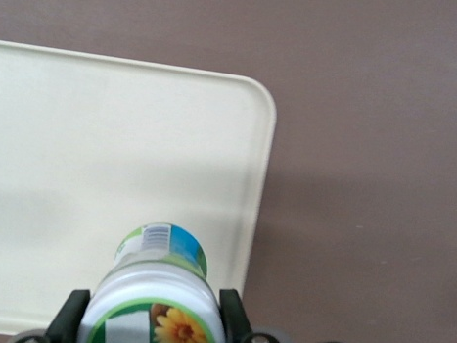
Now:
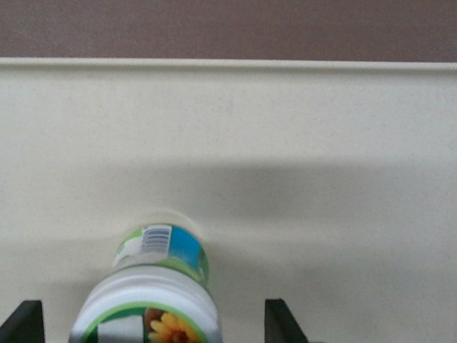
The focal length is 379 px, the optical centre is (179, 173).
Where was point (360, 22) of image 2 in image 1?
[186, 41]
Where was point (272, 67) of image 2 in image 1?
[130, 60]
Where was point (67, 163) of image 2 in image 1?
[0, 103]
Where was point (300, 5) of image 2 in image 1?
[151, 26]
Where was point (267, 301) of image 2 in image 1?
on the gripper
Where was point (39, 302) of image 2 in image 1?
on the gripper
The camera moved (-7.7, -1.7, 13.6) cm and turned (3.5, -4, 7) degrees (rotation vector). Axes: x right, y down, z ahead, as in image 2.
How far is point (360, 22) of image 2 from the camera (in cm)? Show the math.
In image 1: (186, 41)
Lens distortion: small
Without the rotation = (186, 41) rotated by (-3.5, 4, -7) degrees = (198, 65)
Shift in x = 198 - 360 = -162 px
Pixels from centre = 198 - 179 = 19 px
Depth = (focal length × move right - pixels from centre × move ahead) / shift = (379 × (-7.7) - 19 × 13.6) / (-162) = (-2918.3 - 258.4) / (-162) = -3176.7 / (-162) = 19.6 cm
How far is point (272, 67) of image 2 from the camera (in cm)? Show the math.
In image 1: (130, 60)
Lens distortion: small
Without the rotation = (130, 60) rotated by (-3.5, 4, -7) degrees = (146, 91)
Shift in x = 146 - 272 = -126 px
Pixels from centre = 146 - 179 = -33 px
Depth = (focal length × move right - pixels from centre × move ahead) / shift = (379 × (-7.7) - (-33) × 13.6) / (-126) = (-2918.3 - (-448.8)) / (-126) = -2469.5 / (-126) = 19.6 cm
